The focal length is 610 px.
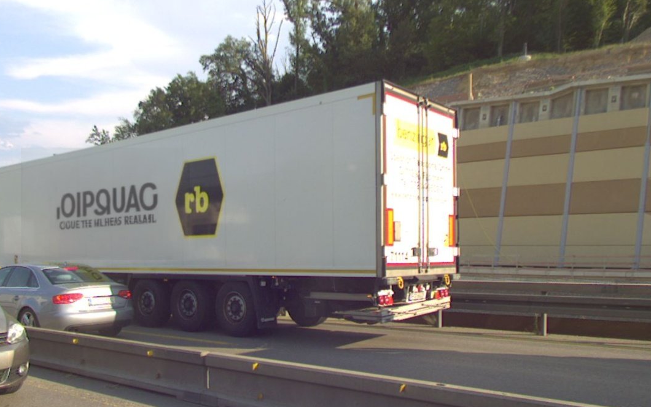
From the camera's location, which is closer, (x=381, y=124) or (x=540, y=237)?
(x=381, y=124)

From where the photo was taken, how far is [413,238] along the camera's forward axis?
32.4 ft

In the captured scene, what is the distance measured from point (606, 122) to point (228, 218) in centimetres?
4525

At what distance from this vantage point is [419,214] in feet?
33.0

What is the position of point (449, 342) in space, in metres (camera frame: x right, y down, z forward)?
(2.03, 2.26, 10.34)

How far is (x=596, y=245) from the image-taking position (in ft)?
158

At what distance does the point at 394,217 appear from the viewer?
9.63 m

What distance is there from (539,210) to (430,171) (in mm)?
43092

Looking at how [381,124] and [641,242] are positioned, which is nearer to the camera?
[381,124]

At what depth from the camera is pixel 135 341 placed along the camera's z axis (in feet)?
33.9

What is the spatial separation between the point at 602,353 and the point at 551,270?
38.3 metres

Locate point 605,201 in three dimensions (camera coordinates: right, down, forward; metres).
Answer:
(20.68, -0.04, 48.41)

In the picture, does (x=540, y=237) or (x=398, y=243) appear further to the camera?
(x=540, y=237)

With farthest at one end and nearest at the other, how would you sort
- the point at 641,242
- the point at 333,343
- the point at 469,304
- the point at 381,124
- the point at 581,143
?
the point at 581,143
the point at 641,242
the point at 469,304
the point at 333,343
the point at 381,124

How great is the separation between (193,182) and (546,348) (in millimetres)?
6703

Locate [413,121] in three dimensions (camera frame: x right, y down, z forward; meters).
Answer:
(1.37, -1.26, 10.11)

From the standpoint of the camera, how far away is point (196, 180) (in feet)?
37.9

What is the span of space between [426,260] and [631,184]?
42.7 metres

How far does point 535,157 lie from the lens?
51984 millimetres

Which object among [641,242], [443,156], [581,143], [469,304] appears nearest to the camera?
[443,156]

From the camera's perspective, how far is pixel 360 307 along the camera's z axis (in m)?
11.3

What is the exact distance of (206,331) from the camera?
1177 cm

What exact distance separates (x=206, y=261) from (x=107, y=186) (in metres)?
3.63
